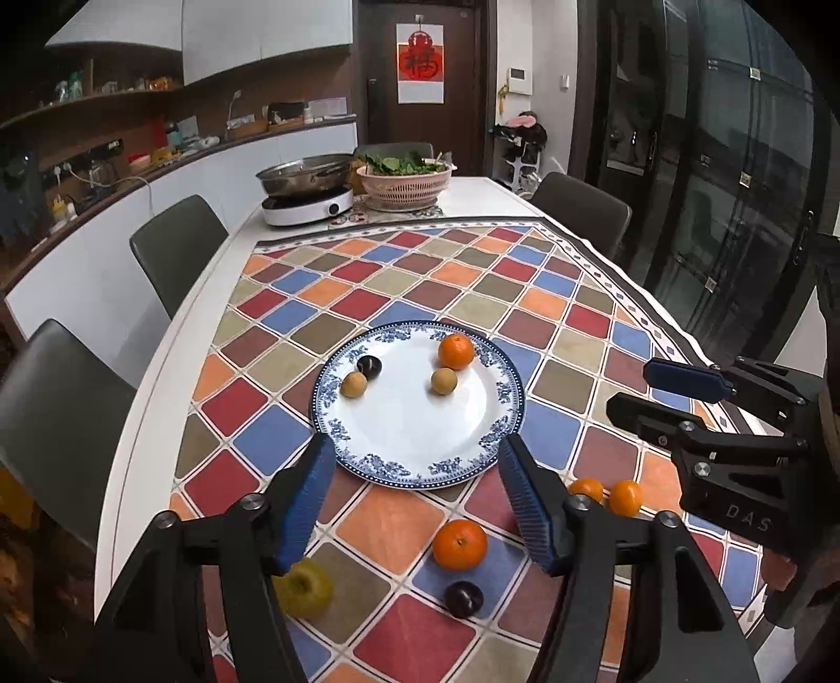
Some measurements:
how far is it the blue-and-white plate at pixel (400,435) to the green apple at pixel (304,591)
Measure in centimetres. Number only.
16.9
closer one? the green apple / the orange at pixel (459,546)
green apple
the blue-and-white plate how wide
Measure in centimetres. Number only.
21.2
Depth reading at the blue-and-white plate? Measure in centimetres. Number only.
29.8
